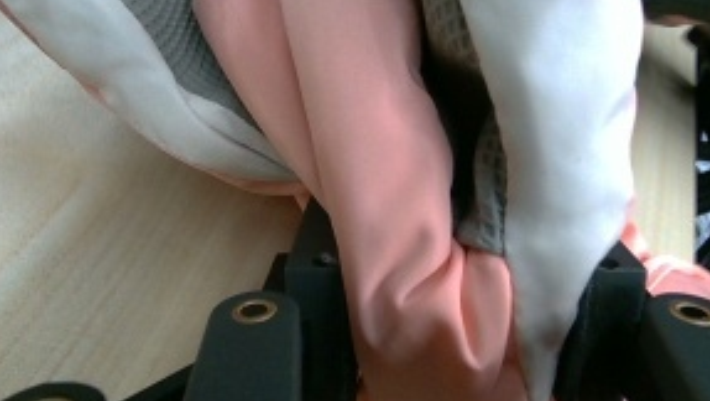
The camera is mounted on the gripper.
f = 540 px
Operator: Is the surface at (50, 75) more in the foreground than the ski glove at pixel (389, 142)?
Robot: No.
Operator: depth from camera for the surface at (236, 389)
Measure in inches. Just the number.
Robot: 2.3
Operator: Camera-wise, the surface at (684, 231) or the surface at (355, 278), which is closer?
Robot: surface at (355, 278)
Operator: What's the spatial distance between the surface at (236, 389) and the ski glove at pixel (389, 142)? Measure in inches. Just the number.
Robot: 1.4
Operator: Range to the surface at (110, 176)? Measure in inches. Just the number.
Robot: 5.0
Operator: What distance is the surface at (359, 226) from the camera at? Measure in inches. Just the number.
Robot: 2.8
